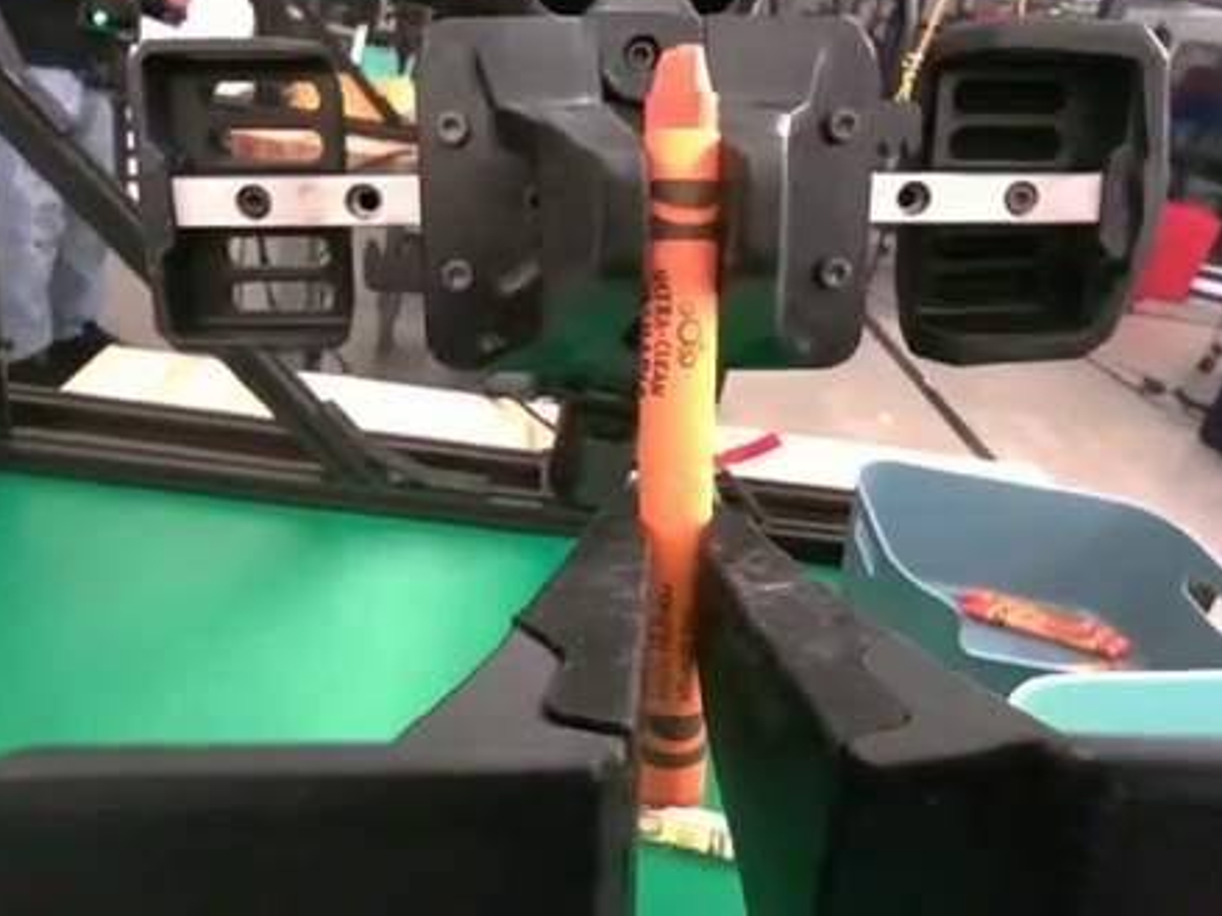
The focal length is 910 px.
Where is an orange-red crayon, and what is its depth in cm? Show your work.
Position in the image: (672, 332)
Edge pixels: (669, 806), (684, 49)
Span in pixels = √((684 - 669)² + (806 - 49)²) = 757 px
Actual span ≈ 8.3 cm
Distance = focal length × actual span / span in pixels = 910 × 8.3 / 757 = 10.0 cm
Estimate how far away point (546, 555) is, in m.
0.535
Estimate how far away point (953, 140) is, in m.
0.174
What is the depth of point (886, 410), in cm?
302.8
